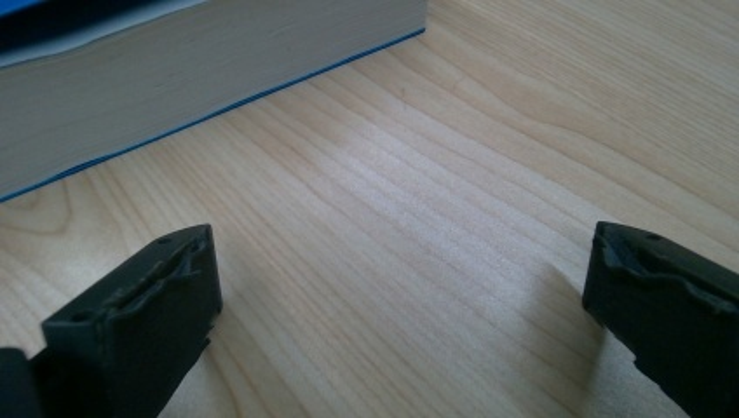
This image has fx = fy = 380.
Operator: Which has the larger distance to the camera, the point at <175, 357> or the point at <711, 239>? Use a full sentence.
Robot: Between the point at <711, 239> and the point at <175, 357>, the one that lies farther from the camera is the point at <711, 239>.
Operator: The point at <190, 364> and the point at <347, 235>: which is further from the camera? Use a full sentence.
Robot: Comparing how far the point at <190, 364> and the point at <347, 235> are from the camera, the farther is the point at <347, 235>.
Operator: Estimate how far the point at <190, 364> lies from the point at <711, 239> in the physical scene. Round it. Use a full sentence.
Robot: The direct distance between the point at <711, 239> and the point at <190, 364> works out to 5 inches.
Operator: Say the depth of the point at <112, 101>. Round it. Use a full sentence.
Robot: In camera coordinates, the point at <112, 101> has a depth of 4 inches.
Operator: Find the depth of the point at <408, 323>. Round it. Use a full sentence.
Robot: The point at <408, 323> is at a depth of 4 inches.
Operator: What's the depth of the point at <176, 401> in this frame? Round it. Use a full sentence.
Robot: The point at <176, 401> has a depth from the camera of 3 inches.
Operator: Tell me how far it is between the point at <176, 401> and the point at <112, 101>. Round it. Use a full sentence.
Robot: The direct distance between the point at <176, 401> and the point at <112, 101> works out to 3 inches.
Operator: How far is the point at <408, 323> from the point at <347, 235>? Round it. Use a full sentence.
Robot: The distance of the point at <408, 323> from the point at <347, 235> is about 1 inch.
